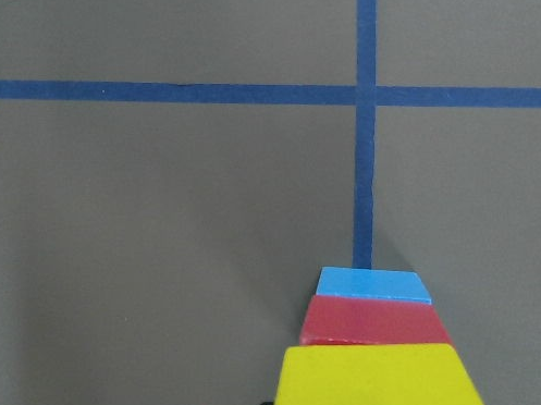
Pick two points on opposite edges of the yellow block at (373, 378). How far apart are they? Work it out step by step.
True size ≈ 4.9 cm
Edges: (281, 378), (469, 378)
Size in the image = 469 − 281 = 188 px
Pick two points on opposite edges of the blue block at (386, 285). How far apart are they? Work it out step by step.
True size ≈ 4.9 cm
Edges: (319, 280), (425, 288)
Size in the image = √((425 − 319)² + (288 − 280)²) = 106 px
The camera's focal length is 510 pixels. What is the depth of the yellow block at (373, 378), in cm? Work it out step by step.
Distance from the camera = focal length × true size / size in the image = 510 × 4.9 / 188 = 13.3 cm
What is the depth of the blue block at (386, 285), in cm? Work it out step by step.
Distance from the camera = focal length × true size / size in the image = 510 × 4.9 / 106 = 23.6 cm
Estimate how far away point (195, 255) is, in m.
0.262
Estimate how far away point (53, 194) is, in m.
0.265
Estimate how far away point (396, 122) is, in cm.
25.8
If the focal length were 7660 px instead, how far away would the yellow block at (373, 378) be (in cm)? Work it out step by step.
Distance from the camera = focal length × true size / size in the image = 7660 × 4.9 / 188 = 199.6 cm
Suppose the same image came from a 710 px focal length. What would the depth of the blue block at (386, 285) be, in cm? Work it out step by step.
Distance from the camera = focal length × true size / size in the image = 710 × 4.9 / 106 = 32.8 cm
